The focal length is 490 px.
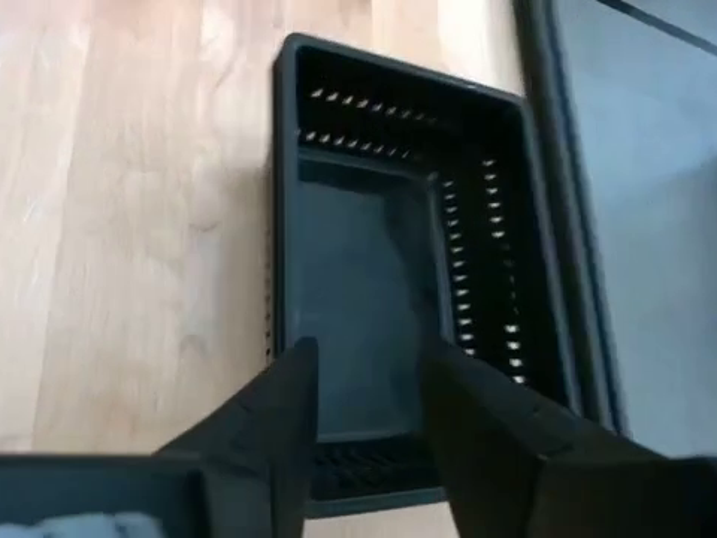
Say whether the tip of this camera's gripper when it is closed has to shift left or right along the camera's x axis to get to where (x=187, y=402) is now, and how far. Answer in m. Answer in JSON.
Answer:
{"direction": "left", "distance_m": 0.066}

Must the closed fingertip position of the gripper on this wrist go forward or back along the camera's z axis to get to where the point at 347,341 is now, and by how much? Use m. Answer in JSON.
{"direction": "forward", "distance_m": 0.103}

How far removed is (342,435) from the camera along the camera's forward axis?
0.200m

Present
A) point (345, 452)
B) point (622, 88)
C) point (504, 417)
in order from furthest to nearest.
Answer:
point (622, 88), point (345, 452), point (504, 417)

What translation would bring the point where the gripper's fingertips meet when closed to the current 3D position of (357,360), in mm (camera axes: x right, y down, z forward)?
(-2, 21, 103)

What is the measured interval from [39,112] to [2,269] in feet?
0.213

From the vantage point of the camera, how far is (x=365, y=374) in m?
0.212

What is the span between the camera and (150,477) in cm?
3.4

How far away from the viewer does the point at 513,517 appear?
0.067m

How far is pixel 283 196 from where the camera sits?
0.493 ft

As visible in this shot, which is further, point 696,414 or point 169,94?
point 696,414

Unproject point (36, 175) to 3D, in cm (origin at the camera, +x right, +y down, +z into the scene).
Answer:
(-12.2, -3.5, 17.4)

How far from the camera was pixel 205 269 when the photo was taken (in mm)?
195

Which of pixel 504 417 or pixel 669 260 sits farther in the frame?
pixel 669 260

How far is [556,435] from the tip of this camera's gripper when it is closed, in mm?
51

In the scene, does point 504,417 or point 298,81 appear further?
point 298,81

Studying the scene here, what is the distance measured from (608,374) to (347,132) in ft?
0.613

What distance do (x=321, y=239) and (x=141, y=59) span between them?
0.369 ft

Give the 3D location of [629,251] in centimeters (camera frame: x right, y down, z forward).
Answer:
(89.7, -5.7, 168.1)

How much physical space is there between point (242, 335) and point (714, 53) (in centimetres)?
294.6

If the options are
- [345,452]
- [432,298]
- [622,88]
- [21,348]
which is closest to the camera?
[21,348]

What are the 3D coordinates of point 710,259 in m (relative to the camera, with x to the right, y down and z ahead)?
(1.297, -0.036, 1.892)

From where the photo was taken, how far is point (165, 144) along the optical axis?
20.1 centimetres

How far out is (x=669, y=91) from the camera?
2094 millimetres

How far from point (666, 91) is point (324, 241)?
2.372m

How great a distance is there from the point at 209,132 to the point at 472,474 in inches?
7.25

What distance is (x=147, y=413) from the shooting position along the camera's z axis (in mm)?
170
